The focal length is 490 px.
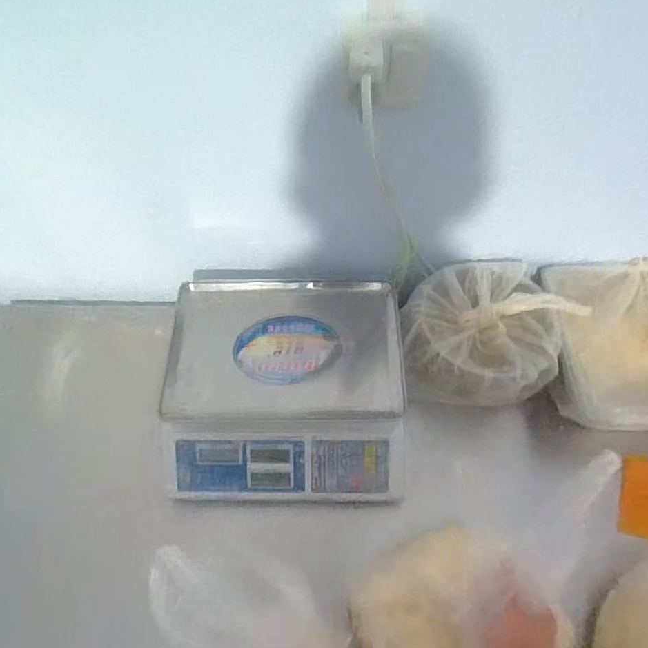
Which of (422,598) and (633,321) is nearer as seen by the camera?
(422,598)

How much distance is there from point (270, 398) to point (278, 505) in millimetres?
149

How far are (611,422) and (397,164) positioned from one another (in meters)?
0.46

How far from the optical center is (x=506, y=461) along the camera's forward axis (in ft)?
2.43

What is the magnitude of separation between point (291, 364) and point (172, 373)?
0.16 metres

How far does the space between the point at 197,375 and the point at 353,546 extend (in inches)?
12.55

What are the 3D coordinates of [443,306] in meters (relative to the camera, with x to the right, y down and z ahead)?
(0.176, -0.026, 0.715)

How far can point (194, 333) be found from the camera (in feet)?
2.27

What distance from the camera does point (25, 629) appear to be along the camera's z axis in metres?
0.66

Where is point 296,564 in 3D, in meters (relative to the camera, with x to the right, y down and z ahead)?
(-0.038, 0.332, 0.669)

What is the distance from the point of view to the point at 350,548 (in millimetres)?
667

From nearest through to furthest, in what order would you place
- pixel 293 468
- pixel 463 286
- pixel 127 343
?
pixel 293 468 < pixel 463 286 < pixel 127 343

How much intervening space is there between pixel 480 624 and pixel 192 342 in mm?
478

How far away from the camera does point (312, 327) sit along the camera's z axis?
2.333 ft

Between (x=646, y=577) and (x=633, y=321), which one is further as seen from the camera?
(x=633, y=321)

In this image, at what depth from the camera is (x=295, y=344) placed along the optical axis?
699 mm

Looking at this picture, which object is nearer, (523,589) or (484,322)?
(523,589)

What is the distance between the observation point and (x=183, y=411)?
0.65 m

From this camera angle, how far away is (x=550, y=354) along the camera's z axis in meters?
0.67

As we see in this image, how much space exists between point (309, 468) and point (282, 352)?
0.17 meters

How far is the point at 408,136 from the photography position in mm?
682

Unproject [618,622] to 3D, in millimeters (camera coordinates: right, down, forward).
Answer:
(342, 346, 564)

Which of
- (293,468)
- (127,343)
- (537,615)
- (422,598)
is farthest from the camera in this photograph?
(127,343)
